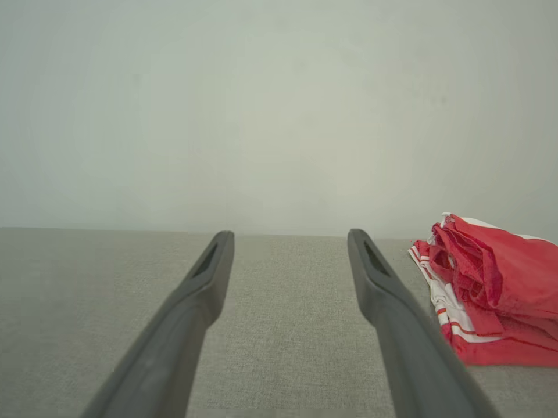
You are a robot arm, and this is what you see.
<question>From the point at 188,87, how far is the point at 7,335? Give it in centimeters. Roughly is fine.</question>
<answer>My estimate is 47 cm.</answer>
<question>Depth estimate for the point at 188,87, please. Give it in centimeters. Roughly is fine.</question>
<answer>I'd say 56 cm.</answer>
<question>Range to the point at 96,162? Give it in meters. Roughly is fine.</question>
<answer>The depth is 0.64 m.</answer>
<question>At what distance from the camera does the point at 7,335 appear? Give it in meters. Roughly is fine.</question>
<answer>About 0.26 m from the camera.</answer>
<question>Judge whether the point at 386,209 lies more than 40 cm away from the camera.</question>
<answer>yes</answer>
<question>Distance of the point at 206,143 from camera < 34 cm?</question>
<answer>no</answer>
